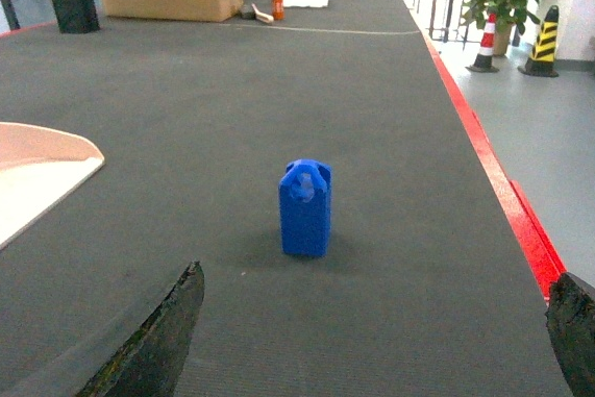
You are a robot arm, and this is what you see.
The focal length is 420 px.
By how much should the gripper move forward to bring its tips level with the red strip at <537, 246> (cm)? Roughly is fine. Say it as you would aloud. Answer: twenty-eight centimetres
Quick one: lateral offset from the jaws to the red strip at <537, 246> (cm)? Roughly is fine. Say it as you would aloud. Answer: right: twenty centimetres
